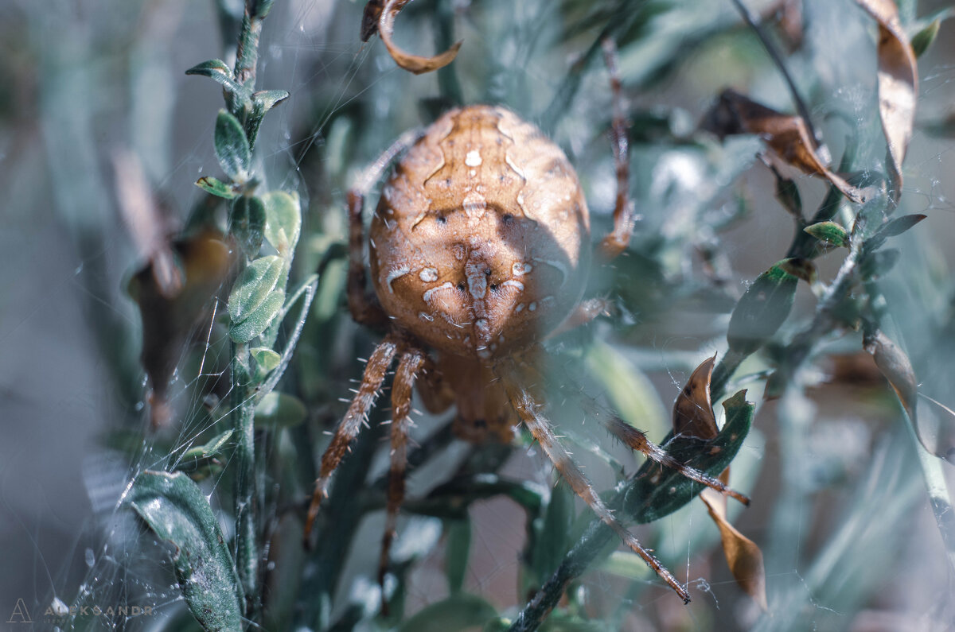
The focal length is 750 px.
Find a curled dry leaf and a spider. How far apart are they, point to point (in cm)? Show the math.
Curled dry leaf: pixel (715, 502), depth ≈ 4.2 cm
Spider: pixel (481, 290), depth ≈ 4.7 cm
Gap across the image ≈ 1.8 cm
Depth gap = 4.7 - 4.2 = 0.5 cm
Total distance = √(gap across the image² + depth gap²) = √(1.8² + 0.5²) = 1.9 cm
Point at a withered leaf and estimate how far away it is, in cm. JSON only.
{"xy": [177, 309], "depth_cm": 4.8}
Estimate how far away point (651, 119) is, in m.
0.055
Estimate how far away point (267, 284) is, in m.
0.034
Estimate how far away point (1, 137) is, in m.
0.071
